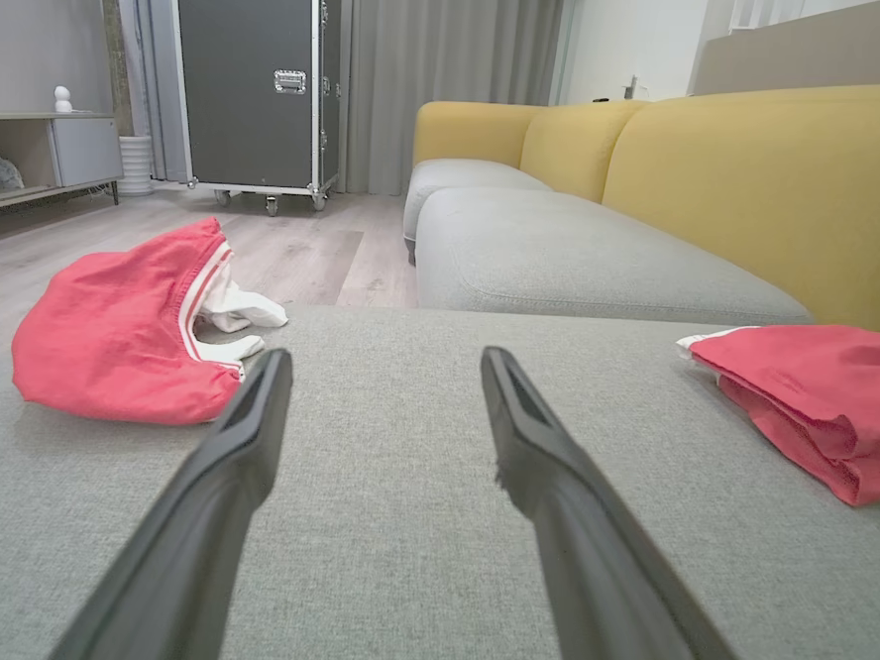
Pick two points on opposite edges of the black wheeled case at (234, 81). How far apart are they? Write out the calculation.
Physical span ≈ 74.0 cm
Edge pixels: (183, 81), (326, 81)
Span in pixels = 326 - 183 = 143 px
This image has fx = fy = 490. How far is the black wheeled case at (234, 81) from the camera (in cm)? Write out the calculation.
Depth = focal length × physical span / span in pixels = 490 × 74.0 / 143 = 253.6 cm
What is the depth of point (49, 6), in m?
2.54
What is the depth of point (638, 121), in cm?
149.2
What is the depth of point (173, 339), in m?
0.36
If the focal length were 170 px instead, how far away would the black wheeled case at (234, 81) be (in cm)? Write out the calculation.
Depth = focal length × physical span / span in pixels = 170 × 74.0 / 143 = 88.0 cm
